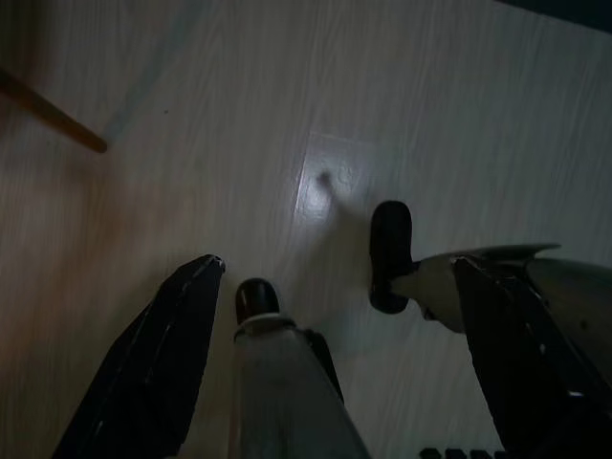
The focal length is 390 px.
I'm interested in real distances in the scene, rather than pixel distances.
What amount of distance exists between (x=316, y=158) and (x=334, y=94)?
105 mm

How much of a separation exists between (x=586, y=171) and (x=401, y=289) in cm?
43.2

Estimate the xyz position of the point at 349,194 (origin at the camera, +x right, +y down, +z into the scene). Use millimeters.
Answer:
(64, -52, 620)

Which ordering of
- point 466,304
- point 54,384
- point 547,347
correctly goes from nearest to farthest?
point 547,347 < point 466,304 < point 54,384

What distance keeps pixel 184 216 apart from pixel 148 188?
2.53 inches

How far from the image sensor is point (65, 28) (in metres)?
0.547

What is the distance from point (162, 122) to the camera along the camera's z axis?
566mm

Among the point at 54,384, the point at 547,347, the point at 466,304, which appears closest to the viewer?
the point at 547,347

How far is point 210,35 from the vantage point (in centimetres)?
57.7

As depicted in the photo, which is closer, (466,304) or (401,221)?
(466,304)

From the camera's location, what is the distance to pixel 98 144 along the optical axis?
21.37 inches

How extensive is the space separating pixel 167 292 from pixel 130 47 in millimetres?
594

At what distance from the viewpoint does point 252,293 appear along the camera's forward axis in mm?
570

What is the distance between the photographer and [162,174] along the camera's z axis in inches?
22.39

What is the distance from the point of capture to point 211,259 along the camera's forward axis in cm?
10.4

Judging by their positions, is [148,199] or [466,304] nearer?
[466,304]

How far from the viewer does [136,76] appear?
56.3 cm

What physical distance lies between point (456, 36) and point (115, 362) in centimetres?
70.5

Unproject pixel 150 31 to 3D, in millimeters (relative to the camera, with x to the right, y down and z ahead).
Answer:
(-230, -285, 563)

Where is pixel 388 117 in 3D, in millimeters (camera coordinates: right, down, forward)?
(127, -176, 622)

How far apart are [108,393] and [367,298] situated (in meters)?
0.587

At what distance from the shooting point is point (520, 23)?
2.082 ft

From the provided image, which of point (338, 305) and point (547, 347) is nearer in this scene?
point (547, 347)
